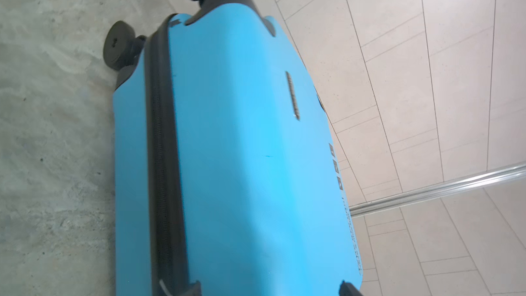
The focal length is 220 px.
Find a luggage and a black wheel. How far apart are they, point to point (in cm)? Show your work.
Luggage: pixel (233, 219), depth ≈ 14.7 cm
Black wheel: pixel (122, 45), depth ≈ 28.6 cm
Offset across the image ≈ 24.8 cm
Depth offset = 28.6 − 14.7 = 13.9 cm
Total distance = √(offset across the image² + depth offset²) = √(24.8² + 13.9²) = 28.4 cm
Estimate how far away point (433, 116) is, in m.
0.634
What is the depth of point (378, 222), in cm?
87.2
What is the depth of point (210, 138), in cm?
16.6
